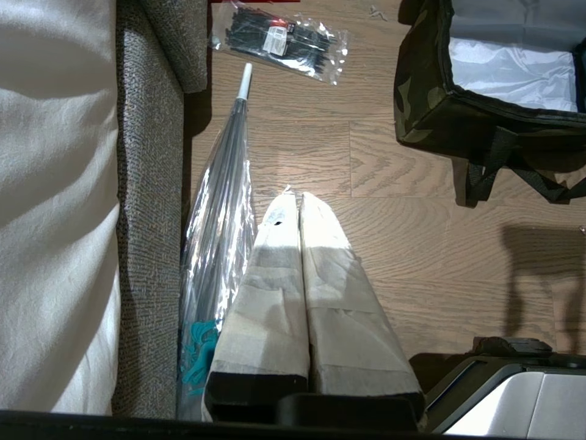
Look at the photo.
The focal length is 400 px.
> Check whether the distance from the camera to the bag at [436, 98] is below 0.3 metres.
No.
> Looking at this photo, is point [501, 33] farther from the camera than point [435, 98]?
Yes.
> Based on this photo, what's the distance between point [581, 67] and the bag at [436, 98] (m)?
~0.327 metres.
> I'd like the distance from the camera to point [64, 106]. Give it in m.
~0.228 metres.
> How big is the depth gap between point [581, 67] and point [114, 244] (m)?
~0.399 metres.
